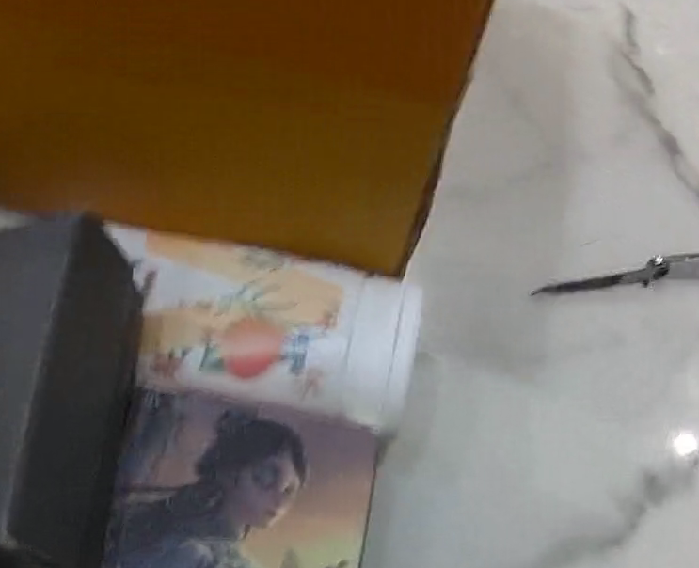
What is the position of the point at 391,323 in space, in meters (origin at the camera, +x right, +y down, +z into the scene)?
(0.010, 0.009, 0.166)

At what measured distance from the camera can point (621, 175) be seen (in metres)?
0.263

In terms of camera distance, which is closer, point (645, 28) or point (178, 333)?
point (178, 333)

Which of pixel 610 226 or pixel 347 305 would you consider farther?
pixel 610 226

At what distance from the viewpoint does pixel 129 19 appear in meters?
0.136

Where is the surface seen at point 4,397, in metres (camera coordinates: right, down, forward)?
(-0.064, 0.019, 0.119)

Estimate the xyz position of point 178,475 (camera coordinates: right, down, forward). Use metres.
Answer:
(-0.037, 0.041, 0.144)

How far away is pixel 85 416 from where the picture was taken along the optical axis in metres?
0.133

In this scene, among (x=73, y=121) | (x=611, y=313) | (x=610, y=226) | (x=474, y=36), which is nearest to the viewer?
(x=474, y=36)

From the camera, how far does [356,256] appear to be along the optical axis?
0.591 ft

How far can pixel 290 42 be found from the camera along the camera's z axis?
5.25 inches

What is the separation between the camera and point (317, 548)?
13.8cm

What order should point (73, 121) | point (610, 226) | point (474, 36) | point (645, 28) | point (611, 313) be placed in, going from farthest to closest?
point (645, 28), point (610, 226), point (611, 313), point (73, 121), point (474, 36)

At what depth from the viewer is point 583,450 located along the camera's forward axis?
189mm

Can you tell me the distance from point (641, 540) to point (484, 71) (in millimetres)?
192

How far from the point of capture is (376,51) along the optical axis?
0.130 meters

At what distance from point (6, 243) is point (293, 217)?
0.069 metres

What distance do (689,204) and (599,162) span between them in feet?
0.137

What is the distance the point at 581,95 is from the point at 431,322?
150mm

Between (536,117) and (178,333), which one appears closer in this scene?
(178,333)

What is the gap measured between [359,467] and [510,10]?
0.257 m

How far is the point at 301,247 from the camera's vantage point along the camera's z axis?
18.4 cm

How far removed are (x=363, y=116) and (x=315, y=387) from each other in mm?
61
